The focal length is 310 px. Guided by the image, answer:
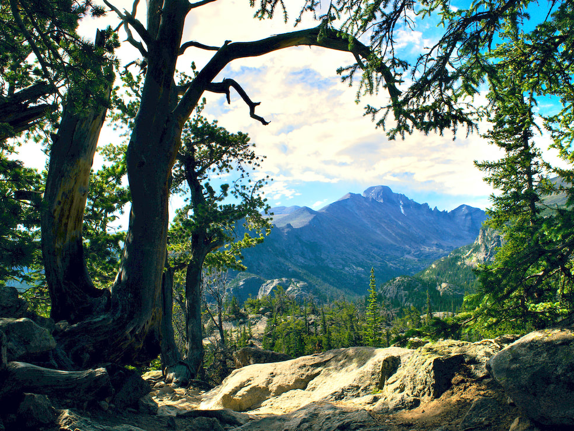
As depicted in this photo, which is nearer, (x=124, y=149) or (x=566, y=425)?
(x=566, y=425)

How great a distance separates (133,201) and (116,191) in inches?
292

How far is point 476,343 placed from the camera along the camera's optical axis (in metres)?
5.36

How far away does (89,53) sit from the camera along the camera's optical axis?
4242 mm

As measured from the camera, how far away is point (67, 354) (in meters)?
4.43

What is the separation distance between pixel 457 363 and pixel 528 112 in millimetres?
5964

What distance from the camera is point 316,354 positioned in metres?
10.1

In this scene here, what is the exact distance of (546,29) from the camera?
165 inches

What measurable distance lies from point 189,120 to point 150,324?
1040 cm

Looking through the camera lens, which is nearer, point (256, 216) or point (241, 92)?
point (241, 92)

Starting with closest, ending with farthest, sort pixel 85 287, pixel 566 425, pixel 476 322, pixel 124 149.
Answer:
1. pixel 566 425
2. pixel 476 322
3. pixel 85 287
4. pixel 124 149

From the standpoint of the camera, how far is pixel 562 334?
3.48 metres

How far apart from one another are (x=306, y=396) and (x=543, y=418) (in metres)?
5.12

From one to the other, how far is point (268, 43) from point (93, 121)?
12.0 feet

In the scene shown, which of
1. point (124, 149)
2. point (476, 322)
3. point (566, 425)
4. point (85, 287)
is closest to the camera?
point (566, 425)

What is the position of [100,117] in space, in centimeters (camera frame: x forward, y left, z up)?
(622, 367, 194)

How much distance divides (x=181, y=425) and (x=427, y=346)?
4.33 metres

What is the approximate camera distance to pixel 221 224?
12.6m

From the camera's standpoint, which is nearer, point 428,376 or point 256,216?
point 428,376

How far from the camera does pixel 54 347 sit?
403 centimetres

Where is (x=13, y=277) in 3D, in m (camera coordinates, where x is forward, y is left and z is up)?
(5.63, 4.82, -1.09)

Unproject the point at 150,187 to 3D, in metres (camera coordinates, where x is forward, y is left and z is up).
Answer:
(5.24, 2.27, 0.46)

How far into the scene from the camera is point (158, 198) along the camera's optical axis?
528 centimetres
